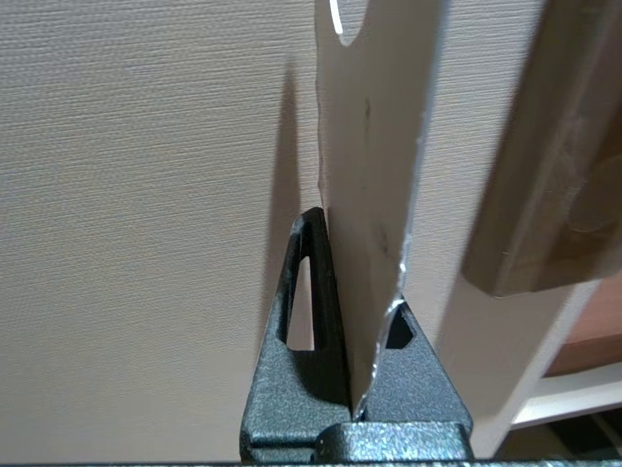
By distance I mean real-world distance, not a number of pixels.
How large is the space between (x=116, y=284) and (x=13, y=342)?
5.3cm

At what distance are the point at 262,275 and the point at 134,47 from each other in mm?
100

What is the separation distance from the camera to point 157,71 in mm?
121

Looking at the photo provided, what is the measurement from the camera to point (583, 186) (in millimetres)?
168

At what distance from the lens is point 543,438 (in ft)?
3.089

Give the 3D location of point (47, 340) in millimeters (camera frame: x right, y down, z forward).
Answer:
(-112, 46, 171)

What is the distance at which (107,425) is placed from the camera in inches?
8.47

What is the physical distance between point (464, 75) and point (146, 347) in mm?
172

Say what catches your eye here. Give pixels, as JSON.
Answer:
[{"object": "backplate", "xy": [371, 173]}, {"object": "sign", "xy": [372, 130]}]

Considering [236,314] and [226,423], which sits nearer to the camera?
[236,314]

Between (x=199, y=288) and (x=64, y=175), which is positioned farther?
(x=199, y=288)

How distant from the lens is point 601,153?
0.159m

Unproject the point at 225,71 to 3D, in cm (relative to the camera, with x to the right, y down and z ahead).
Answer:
(-2.6, -4.9, 12.7)

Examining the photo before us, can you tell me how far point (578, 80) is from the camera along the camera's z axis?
0.138 m

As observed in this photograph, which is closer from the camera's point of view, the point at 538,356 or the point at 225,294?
the point at 225,294

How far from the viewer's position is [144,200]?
0.145 meters

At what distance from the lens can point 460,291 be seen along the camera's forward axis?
0.222 m

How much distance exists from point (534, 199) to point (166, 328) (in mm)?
162
